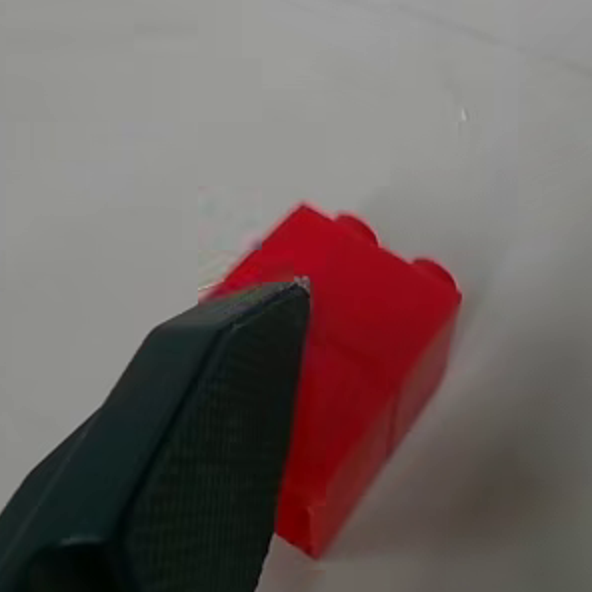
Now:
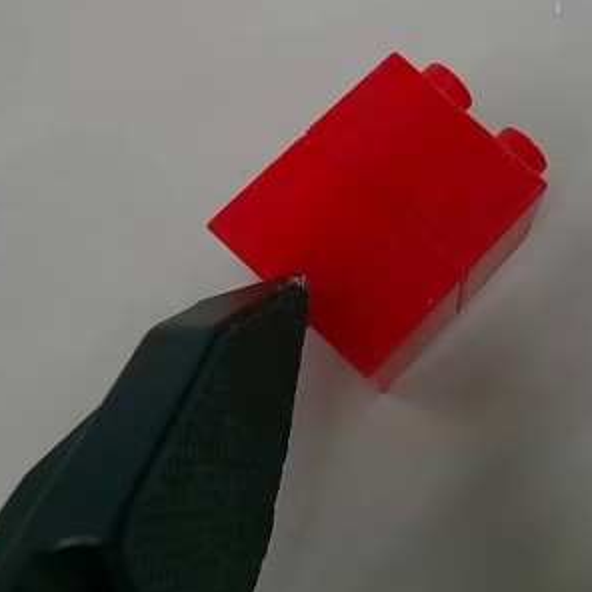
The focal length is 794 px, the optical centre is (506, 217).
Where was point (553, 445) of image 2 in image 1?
[512, 574]
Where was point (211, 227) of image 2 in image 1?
hidden
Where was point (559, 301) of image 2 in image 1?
[497, 417]
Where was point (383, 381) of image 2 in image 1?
[314, 549]
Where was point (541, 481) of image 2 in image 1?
out of view
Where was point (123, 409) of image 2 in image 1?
on the gripper
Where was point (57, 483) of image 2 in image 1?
on the gripper
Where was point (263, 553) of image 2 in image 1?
on the gripper
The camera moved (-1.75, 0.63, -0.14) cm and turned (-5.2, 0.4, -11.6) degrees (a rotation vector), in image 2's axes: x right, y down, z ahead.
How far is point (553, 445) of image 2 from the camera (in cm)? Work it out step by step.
Match in image 1: (512, 574)
Lens distortion: small
Without the rotation = (512, 574) rotated by (5.2, -0.4, 11.6) degrees = (444, 485)
Disparity in x = 444 - 553 = -109 px
Pixels from centre = 444 - 506 = -62 px
Depth = (focal length · move right - pixels from centre · move ahead) / disparity = (794 · (-1.75) - (-62) · (-0.14)) / (-109) = (-1389.5 - 8.68) / (-109) = -1398.18 / (-109) = 12.8 cm
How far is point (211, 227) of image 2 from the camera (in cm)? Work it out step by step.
Match in image 1: hidden, so can't triangulate
Estimated depth ≈ 10.3 cm
